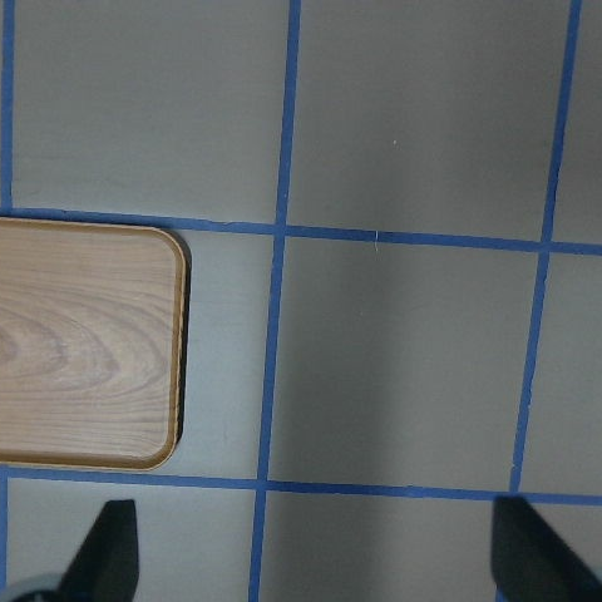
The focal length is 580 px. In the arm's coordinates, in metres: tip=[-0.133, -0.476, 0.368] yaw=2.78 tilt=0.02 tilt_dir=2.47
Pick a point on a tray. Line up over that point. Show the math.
Tray: pixel (20, 339)
Where the gripper would land: (271, 320)
Error right in the picture ≈ -0.226 m
Error up in the picture ≈ -0.013 m
Picture right, in the arm's axes = (cos(yaw), sin(yaw)) = (cos(2.78), sin(2.78)) = (-0.935, 0.354)
Picture up, in the arm's axes = (-sin(yaw), cos(yaw)) = (-0.354, -0.935)
Move = error right × picture right + error up × picture up = -0.226 × (-0.935, 0.354) + (-0.013) × (-0.354, -0.935) = (0.216, -0.068) m
Goal = tip + move = (-0.133, -0.476) + (0.216, -0.068) = (0.083, -0.544) m
Distance to move = √(0.216² + (-0.068)²) = 0.226 m
Lined up before the move (within 0.02 m)? 0.226 ≥ 0.02, so no
